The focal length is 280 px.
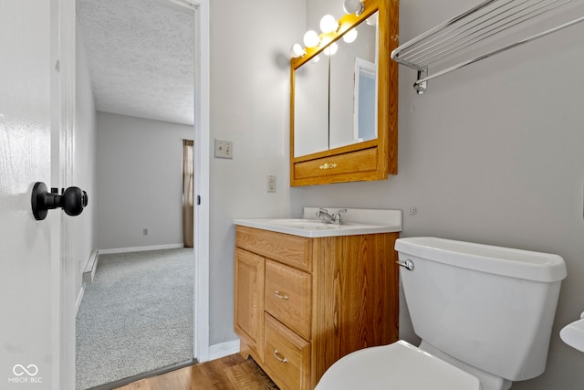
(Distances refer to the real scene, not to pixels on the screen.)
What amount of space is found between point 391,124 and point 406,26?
493 mm

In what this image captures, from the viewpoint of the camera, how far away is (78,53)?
2334mm

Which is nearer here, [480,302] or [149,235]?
[480,302]

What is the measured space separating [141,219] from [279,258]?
14.6 ft

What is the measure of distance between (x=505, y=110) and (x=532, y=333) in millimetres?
747

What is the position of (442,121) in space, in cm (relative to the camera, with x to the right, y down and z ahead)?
(66, -32, 121)

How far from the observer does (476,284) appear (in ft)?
2.67

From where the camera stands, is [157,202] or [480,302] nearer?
[480,302]

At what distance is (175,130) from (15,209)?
5.46m

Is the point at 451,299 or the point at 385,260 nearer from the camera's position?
the point at 451,299

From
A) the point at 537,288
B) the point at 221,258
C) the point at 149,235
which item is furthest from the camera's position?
the point at 149,235

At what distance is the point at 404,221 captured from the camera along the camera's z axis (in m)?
1.34

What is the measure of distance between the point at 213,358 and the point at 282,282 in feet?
2.54

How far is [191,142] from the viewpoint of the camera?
5.39 m

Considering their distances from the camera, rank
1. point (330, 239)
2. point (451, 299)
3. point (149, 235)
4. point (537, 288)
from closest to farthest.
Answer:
point (537, 288), point (451, 299), point (330, 239), point (149, 235)

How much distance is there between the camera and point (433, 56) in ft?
3.93

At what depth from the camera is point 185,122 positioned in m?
5.27

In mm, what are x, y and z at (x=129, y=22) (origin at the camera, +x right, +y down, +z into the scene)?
(-1384, -1465, 2355)

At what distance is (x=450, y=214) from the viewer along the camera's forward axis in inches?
45.9

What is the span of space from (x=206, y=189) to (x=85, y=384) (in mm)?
1121

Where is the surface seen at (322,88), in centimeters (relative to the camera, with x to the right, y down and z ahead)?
(19, -68, 176)

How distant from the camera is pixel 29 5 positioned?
1.22 ft

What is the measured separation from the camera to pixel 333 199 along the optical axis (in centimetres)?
178
